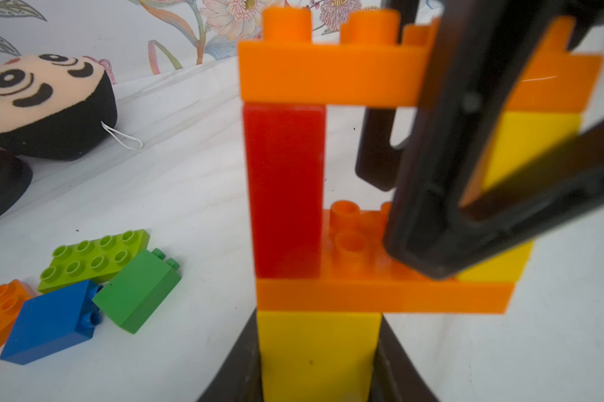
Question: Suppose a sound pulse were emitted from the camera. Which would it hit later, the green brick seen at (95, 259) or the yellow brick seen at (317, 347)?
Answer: the green brick

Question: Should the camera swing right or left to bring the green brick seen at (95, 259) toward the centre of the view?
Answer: left

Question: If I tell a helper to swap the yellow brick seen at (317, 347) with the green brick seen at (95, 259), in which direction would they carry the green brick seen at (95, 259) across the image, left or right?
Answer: right

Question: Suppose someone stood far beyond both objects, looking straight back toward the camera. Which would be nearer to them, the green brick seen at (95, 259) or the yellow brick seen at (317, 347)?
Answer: the green brick

